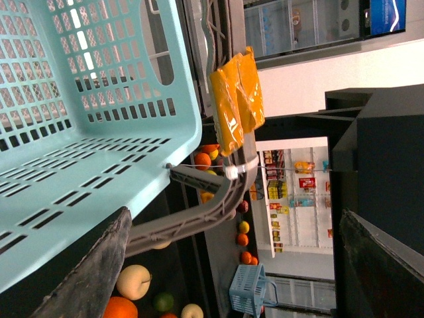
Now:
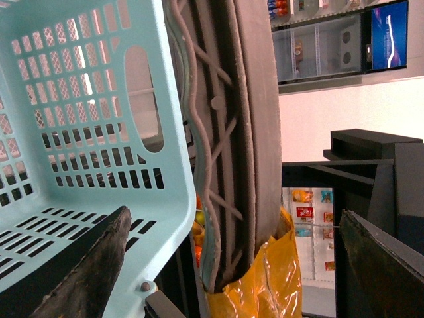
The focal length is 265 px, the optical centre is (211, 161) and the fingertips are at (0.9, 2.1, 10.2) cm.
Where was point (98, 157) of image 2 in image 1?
[122, 93]
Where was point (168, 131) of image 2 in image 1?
[177, 66]
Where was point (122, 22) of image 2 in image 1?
out of view
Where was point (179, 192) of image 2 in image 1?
[187, 116]
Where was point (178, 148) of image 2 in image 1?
[185, 79]
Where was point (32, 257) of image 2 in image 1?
[84, 158]
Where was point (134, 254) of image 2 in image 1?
[158, 152]
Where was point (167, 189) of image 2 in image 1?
[178, 115]
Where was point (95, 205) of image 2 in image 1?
[121, 134]
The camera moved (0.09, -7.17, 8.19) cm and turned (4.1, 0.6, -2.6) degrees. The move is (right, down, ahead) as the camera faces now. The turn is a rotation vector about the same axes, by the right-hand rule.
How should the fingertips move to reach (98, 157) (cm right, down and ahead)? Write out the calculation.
Same point in image 1: (122, 93)
Lens distortion: small
With the camera's turn undone = (122, 93) rotated by (-4.1, -0.6, 2.6) degrees = (123, 109)
Disparity in y = 109 - 157 = -48 px
Pixels from centre = 109 - 161 = -52 px
Depth = (focal length * move down - pixels from centre * move ahead) / disparity = (265 * (-7.17) - (-52) * 8.19) / (-48) = (-1900.05 - (-425.88)) / (-48) = -1474.17 / (-48) = 30.7 cm
Right of the camera = (x - centre x) * depth / focal length = (98 - 211) * 30.7 / 265 = -13.1 cm
Down from the camera = (y - centre y) * depth / focal length = (157 - 161) * 30.7 / 265 = -0.5 cm
From the fingertips = (right, down, depth) - fingertips = (-13.1, -0.5, 30.7) - (0.9, 2.1, 10.2) = (-14.0, -2.6, 20.5) cm
Between the fingers? no
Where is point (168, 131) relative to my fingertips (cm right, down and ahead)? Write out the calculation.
Same point in image 1: (177, 66)
Lens distortion: small
With the camera's turn undone = (177, 66) rotated by (-4.1, -0.6, 2.6) degrees = (179, 85)
Disparity in y = 85 - 131 = -46 px
Pixels from centre = 85 - 161 = -76 px
Depth = (focal length * move down - pixels from centre * move ahead) / disparity = (265 * (-7.17) - (-76) * 8.19) / (-46) = (-1900.05 - (-622.44)) / (-46) = -1277.61 / (-46) = 27.8 cm
Right of the camera = (x - centre x) * depth / focal length = (168 - 211) * 27.8 / 265 = -4.5 cm
Down from the camera = (y - centre y) * depth / focal length = (131 - 161) * 27.8 / 265 = -3.1 cm
From the fingertips = (right, down, depth) - fingertips = (-4.5, -3.1, 27.8) - (0.9, 2.1, 10.2) = (-5.4, -5.2, 17.6) cm
Between the fingers? no
